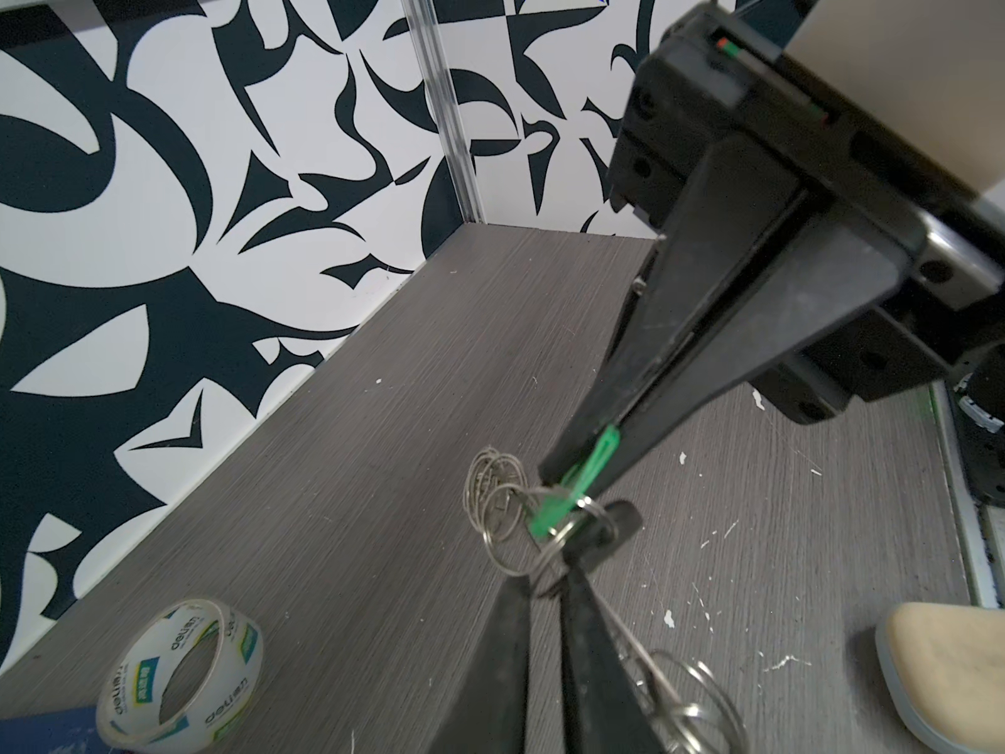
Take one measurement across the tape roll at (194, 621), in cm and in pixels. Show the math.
Real size ≈ 10.0 cm
Opposite edges: (123, 654), (243, 710)
Size in the image = √((243 - 123)² + (710 - 654)²) = 132 px
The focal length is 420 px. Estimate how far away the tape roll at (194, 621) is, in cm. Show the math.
Distance = focal length × real size / size in the image = 420 × 10.0 / 132 = 31.8 cm
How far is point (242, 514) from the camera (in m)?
0.446
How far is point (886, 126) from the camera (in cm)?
9.0
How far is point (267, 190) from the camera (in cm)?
53.5
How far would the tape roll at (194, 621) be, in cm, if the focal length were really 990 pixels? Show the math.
Distance = focal length × real size / size in the image = 990 × 10.0 / 132 = 75.0 cm
